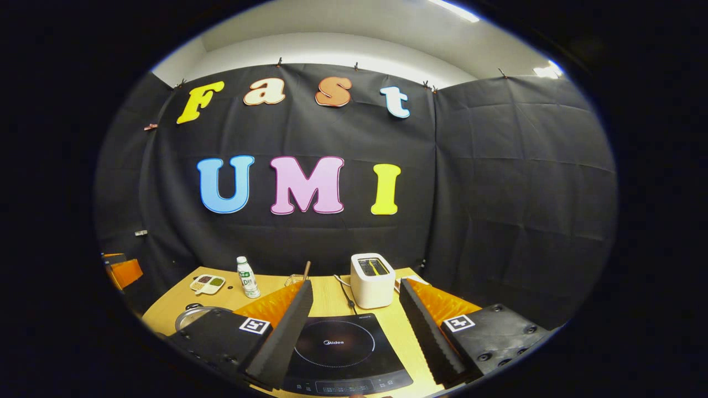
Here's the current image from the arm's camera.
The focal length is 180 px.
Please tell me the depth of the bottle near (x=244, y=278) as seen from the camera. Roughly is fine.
About 51 cm.
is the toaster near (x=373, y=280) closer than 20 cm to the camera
No.
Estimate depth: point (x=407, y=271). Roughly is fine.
About 79 cm.
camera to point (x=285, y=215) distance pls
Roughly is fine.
About 85 cm.
